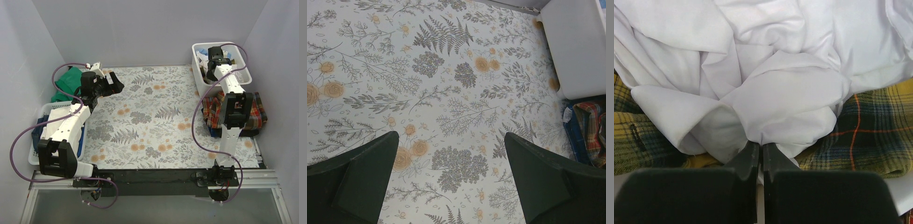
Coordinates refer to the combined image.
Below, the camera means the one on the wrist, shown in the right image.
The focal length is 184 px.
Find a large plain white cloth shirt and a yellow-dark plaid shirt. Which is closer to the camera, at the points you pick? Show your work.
Large plain white cloth shirt: pixel (777, 93), depth ≈ 12.7 cm
Yellow-dark plaid shirt: pixel (866, 135), depth ≈ 15.8 cm
Depths: 12.7 < 15.8
Answer: large plain white cloth shirt
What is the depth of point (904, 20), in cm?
15.0
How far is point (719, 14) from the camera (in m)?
0.128
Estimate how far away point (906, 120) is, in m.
0.159
